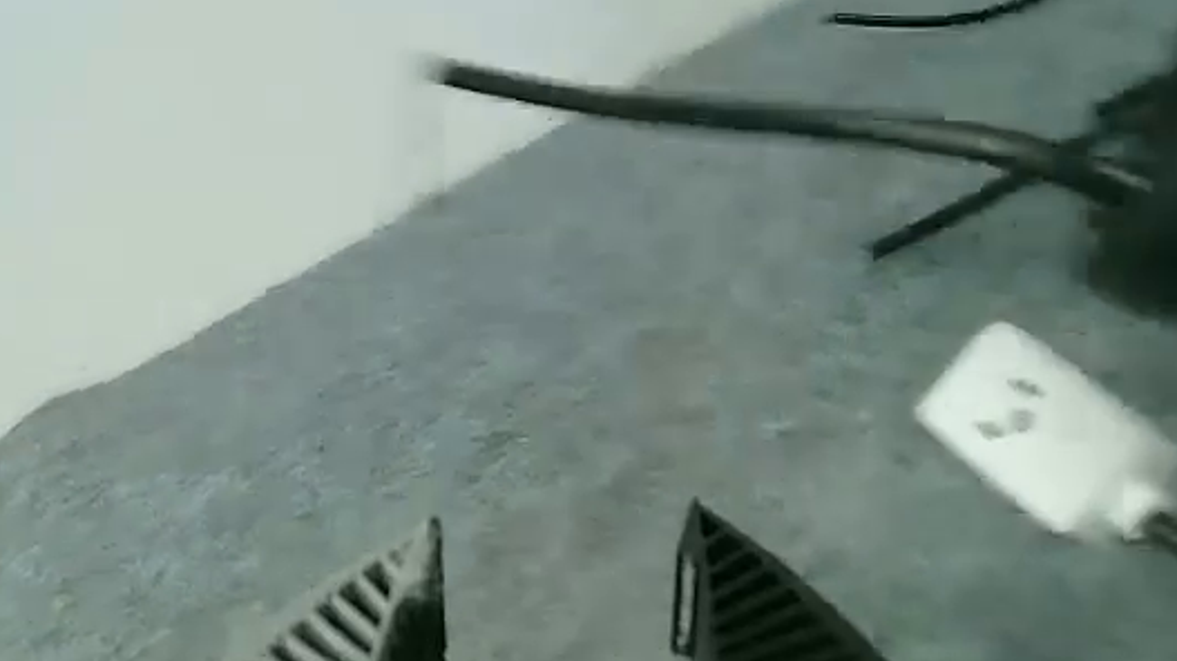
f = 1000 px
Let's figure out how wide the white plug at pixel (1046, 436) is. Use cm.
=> 3.2 cm.
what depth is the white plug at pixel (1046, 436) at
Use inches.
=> 8.9 in.
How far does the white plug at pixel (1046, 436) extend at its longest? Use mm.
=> 55 mm.
